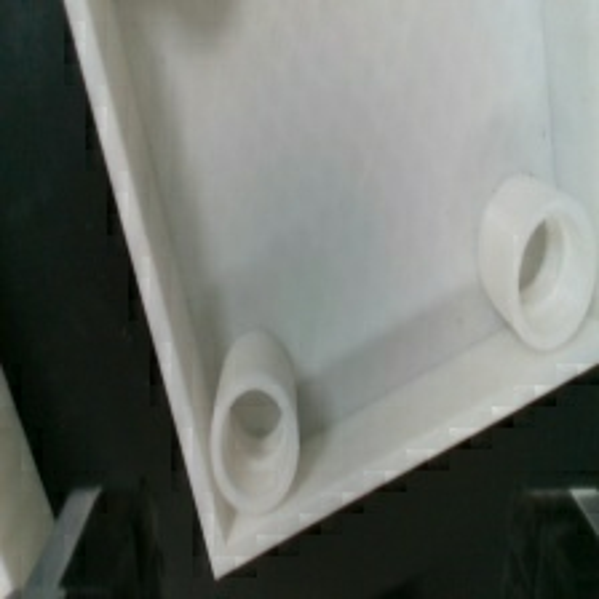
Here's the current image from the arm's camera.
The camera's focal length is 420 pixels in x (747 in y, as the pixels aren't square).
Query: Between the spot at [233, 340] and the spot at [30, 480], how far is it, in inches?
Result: 3.6 inches.
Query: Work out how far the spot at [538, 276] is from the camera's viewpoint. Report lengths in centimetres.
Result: 17.1 centimetres.
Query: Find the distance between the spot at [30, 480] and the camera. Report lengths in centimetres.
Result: 17.8 centimetres.
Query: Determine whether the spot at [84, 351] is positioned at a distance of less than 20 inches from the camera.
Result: Yes.
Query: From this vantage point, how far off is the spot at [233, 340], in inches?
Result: 6.8 inches.
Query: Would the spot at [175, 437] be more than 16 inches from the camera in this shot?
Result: No.
